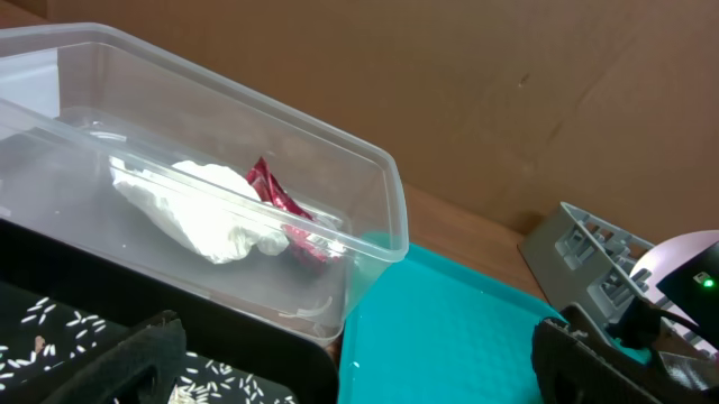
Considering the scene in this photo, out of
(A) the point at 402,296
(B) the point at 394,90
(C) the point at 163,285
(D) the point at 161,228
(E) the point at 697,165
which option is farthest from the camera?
(E) the point at 697,165

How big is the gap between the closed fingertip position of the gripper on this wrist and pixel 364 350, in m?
0.225

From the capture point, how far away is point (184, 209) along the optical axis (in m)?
0.278

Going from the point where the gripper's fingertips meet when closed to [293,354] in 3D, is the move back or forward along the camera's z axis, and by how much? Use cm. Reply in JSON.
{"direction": "forward", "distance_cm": 14.2}

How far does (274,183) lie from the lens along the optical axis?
14.44 inches

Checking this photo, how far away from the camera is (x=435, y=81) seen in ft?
1.803

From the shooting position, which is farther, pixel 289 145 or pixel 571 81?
pixel 571 81

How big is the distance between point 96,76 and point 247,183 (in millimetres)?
183

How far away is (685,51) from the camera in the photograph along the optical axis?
516 mm

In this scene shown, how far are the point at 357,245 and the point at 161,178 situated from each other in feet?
0.409

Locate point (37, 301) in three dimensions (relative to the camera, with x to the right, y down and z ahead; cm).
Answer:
(-19.5, 5.9, 21.8)

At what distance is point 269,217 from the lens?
22.6 cm

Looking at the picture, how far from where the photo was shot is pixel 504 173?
625mm

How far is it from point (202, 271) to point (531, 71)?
20.38 inches

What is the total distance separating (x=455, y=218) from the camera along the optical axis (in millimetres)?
613

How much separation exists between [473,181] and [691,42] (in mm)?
353

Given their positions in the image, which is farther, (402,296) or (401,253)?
(402,296)

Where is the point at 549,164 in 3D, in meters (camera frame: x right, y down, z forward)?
(0.319, -0.066, 0.614)

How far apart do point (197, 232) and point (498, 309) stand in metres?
0.349

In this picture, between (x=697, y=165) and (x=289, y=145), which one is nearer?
(x=289, y=145)

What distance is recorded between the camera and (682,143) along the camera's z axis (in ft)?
1.930

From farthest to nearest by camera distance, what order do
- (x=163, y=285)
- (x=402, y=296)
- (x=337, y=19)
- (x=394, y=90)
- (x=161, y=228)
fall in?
(x=394, y=90) → (x=337, y=19) → (x=402, y=296) → (x=161, y=228) → (x=163, y=285)

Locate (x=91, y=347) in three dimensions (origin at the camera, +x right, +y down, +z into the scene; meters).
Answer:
(-0.158, 0.085, 0.212)

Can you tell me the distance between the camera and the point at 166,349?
0.087 meters

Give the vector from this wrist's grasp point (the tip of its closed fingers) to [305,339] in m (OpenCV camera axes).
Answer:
(-0.035, 0.054, 0.138)

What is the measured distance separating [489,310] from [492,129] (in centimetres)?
29.7

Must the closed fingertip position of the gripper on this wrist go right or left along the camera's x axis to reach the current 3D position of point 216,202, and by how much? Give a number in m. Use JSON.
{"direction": "left", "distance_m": 0.087}
